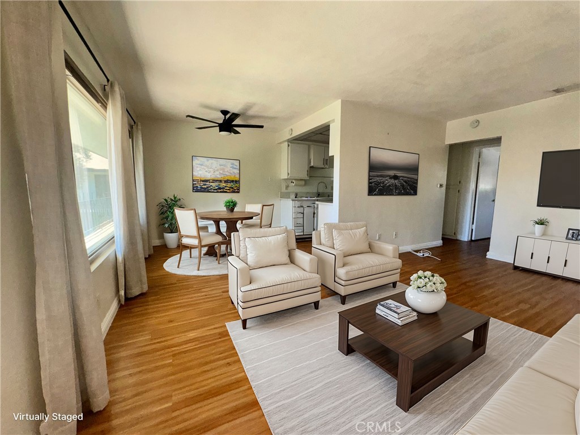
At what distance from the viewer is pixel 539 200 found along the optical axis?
3959 mm

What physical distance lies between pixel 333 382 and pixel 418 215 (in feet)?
14.6

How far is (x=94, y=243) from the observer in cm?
231

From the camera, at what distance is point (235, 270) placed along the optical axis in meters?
2.23

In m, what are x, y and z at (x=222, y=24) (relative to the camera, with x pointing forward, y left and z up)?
(2.09, 0.59, 1.69)

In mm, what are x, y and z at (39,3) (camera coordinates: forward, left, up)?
(1072, 1128, 967)

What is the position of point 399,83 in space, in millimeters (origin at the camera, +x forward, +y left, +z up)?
(3240, -1486, 1825)

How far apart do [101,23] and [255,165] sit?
410 cm

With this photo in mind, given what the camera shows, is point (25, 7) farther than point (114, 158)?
No

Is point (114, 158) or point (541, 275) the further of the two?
point (541, 275)

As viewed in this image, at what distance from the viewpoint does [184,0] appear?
1795 millimetres

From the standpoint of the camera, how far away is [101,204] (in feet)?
8.71

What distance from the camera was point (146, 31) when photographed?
2170 mm

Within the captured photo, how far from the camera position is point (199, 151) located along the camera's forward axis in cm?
547

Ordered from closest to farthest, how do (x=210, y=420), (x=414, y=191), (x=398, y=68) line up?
(x=210, y=420) < (x=398, y=68) < (x=414, y=191)

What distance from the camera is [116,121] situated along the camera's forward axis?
8.32 ft

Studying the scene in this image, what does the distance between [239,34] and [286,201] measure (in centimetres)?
436

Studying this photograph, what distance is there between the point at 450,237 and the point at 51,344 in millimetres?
7665

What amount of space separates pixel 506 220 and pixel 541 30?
3.33 meters

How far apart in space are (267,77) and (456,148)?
5621 mm

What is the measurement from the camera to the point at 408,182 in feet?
15.9

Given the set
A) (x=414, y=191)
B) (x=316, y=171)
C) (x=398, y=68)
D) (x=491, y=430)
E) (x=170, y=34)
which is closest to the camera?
(x=491, y=430)
